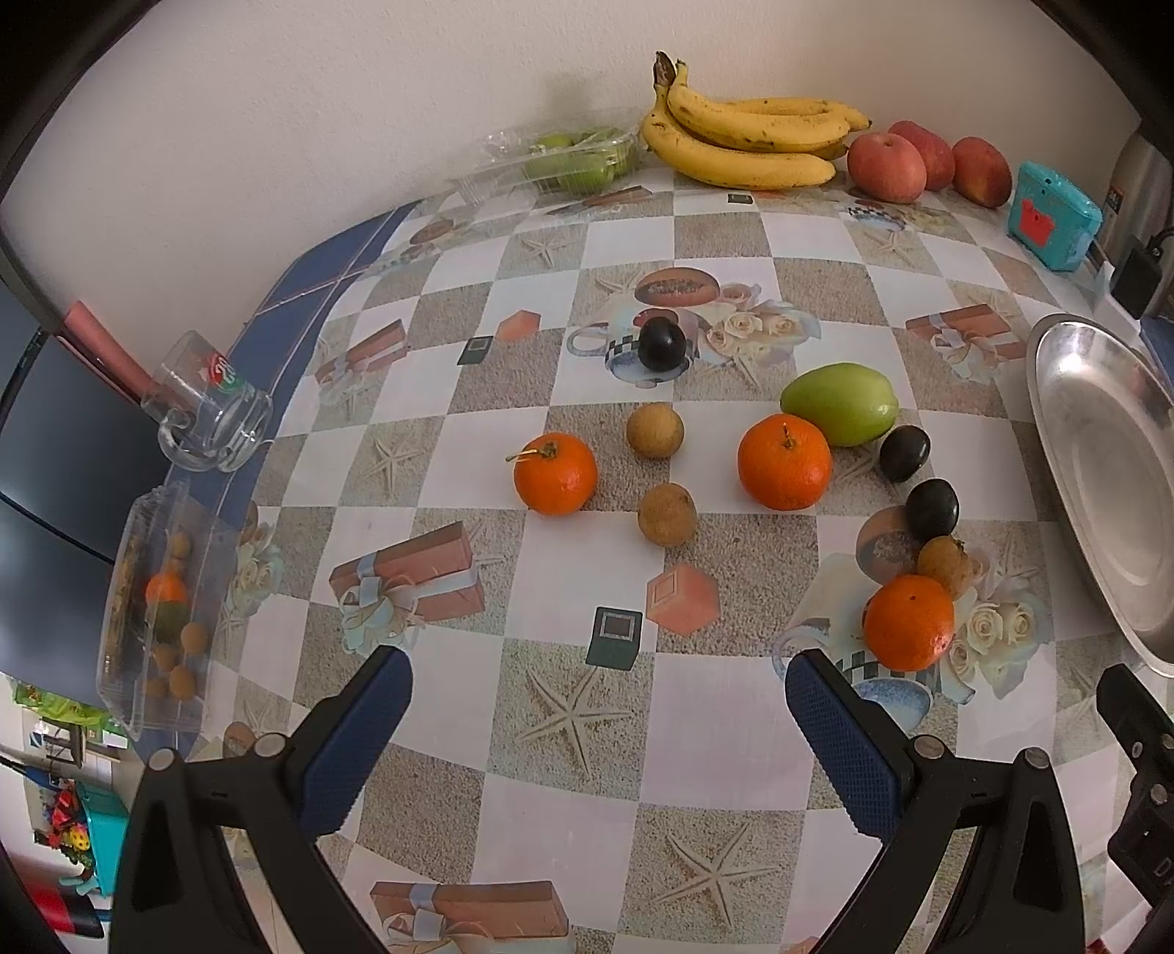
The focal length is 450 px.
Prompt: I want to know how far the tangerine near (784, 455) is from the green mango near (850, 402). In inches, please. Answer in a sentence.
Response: A string stretched from the tangerine near (784, 455) to the green mango near (850, 402) would measure 1.6 in.

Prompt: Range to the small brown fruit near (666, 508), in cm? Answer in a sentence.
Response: In this image, the depth of the small brown fruit near (666, 508) is roughly 17.7 cm.

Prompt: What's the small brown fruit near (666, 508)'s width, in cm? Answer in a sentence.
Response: The small brown fruit near (666, 508) is approximately 2.3 cm in width.

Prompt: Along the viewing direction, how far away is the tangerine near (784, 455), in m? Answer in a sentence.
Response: In camera coordinates, the tangerine near (784, 455) has a depth of 0.161 m.

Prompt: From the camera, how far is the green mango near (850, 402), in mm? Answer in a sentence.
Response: Seen from the camera, the green mango near (850, 402) lies at a depth of 162 mm.

